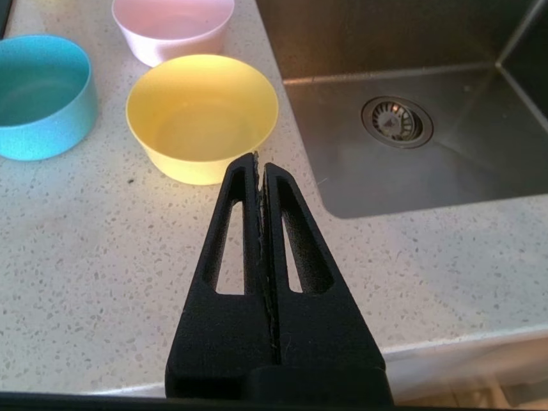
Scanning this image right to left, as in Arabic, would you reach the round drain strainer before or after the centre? before
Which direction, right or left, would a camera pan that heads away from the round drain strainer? left
